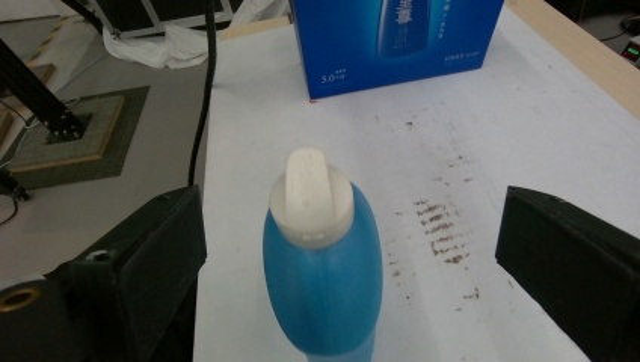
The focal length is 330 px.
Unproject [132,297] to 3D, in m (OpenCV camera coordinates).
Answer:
(-0.035, 0.022, 0.060)

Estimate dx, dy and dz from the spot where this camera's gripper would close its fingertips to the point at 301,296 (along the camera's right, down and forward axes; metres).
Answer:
(-0.016, 0.040, 0.019)

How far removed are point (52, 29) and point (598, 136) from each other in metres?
3.046

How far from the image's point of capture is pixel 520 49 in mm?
476

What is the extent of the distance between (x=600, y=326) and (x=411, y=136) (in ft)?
1.126

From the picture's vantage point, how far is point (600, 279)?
0.064 metres

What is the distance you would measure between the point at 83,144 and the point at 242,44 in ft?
4.147

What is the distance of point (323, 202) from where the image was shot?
0.118 meters

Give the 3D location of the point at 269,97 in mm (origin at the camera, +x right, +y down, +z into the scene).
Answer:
(-72, -120, 470)

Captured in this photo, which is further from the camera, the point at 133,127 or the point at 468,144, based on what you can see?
the point at 133,127

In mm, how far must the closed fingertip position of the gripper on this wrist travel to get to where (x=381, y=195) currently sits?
242

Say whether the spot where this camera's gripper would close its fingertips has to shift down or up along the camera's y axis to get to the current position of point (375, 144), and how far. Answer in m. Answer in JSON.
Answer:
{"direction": "up", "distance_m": 0.050}

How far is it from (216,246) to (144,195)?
109.3 cm

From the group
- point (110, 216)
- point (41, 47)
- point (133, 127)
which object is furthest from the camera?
point (41, 47)

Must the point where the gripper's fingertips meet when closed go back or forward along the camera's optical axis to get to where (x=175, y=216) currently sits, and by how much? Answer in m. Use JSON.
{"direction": "back", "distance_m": 0.035}

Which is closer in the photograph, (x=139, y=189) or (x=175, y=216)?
(x=175, y=216)

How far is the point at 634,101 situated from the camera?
401mm

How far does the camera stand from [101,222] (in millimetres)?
1206

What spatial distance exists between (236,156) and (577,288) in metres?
0.377

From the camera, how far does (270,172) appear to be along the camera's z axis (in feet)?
1.258

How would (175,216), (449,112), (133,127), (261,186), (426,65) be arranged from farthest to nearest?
(133,127) → (426,65) → (449,112) → (261,186) → (175,216)

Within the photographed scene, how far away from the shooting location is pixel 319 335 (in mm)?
134

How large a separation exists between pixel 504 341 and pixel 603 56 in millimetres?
449

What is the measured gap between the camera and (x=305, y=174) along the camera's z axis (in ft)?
0.399

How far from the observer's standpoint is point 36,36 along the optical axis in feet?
7.248

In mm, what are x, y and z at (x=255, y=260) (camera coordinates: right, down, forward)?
(-62, 77, 318)

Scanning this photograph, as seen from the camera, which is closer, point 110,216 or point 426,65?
point 426,65
